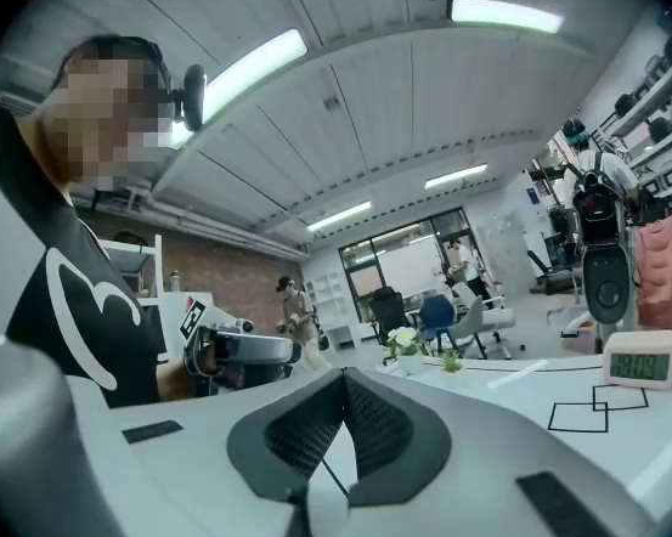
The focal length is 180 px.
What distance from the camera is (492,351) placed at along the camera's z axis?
1.56 meters

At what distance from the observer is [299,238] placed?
4525mm

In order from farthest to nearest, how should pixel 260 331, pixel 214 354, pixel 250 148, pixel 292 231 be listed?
pixel 292 231 → pixel 260 331 → pixel 250 148 → pixel 214 354

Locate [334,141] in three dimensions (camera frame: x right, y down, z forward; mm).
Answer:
(-25, -1553, 2013)

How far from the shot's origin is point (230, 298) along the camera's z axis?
2.57m

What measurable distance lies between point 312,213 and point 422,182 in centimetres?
230.2

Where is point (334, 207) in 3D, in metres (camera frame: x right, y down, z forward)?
(-0.028, -1.218, 3.560)

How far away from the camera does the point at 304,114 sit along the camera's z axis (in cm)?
156.6

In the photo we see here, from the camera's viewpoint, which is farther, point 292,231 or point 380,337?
point 292,231

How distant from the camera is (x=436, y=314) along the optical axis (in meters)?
2.01

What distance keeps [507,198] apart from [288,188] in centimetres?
515.5

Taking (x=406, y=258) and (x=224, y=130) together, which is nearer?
(x=224, y=130)

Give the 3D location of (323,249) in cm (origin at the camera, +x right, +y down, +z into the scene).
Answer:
(-33.3, -51.5, 499.6)

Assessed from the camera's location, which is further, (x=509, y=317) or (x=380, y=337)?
(x=380, y=337)

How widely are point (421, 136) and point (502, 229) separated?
2.92 meters

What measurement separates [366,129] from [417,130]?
741 mm

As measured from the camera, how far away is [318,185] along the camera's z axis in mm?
2779

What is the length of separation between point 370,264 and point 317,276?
142.2cm

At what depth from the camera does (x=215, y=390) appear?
169 millimetres

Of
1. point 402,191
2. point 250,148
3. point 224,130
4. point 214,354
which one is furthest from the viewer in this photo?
point 402,191

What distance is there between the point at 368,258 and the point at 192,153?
4.17 meters

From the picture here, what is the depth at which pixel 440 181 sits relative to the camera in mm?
2716

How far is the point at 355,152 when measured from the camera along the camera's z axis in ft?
7.46
